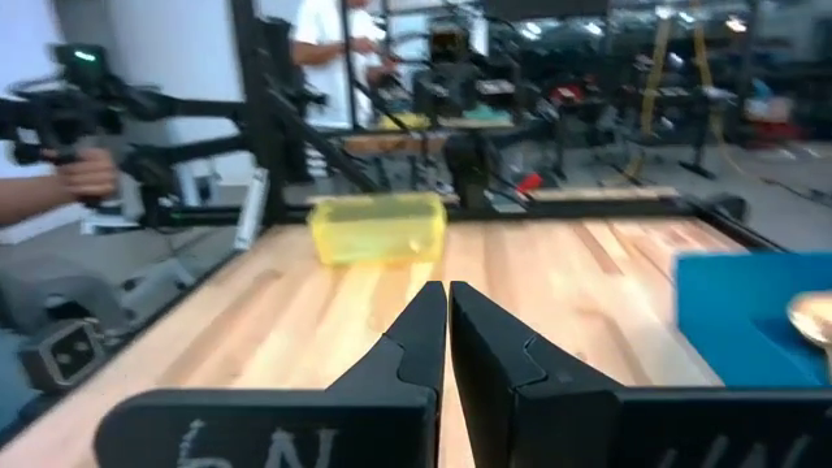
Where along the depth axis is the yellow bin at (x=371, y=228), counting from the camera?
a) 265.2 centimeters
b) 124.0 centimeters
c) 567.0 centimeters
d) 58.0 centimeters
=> d
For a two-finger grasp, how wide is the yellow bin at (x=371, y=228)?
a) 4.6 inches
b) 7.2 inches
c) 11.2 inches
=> b
